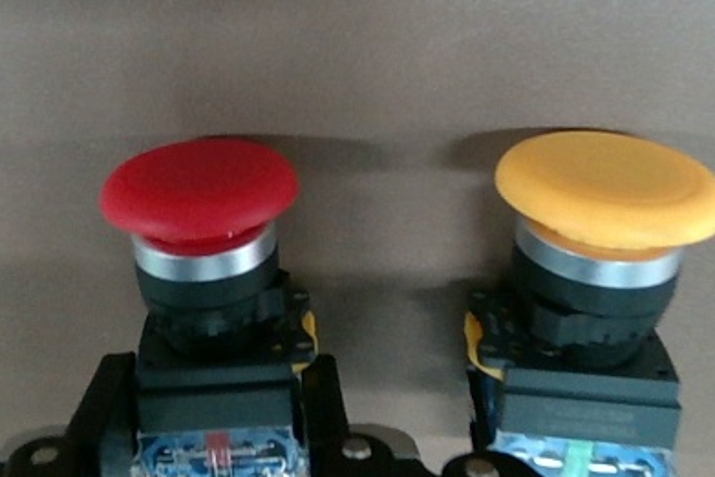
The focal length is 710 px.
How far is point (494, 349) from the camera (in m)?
0.137
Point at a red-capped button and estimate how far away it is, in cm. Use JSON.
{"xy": [200, 196], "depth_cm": 13.3}
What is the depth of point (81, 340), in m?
0.178
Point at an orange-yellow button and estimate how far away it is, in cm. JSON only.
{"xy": [608, 190], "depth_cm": 12.3}
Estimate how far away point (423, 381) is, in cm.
16.8
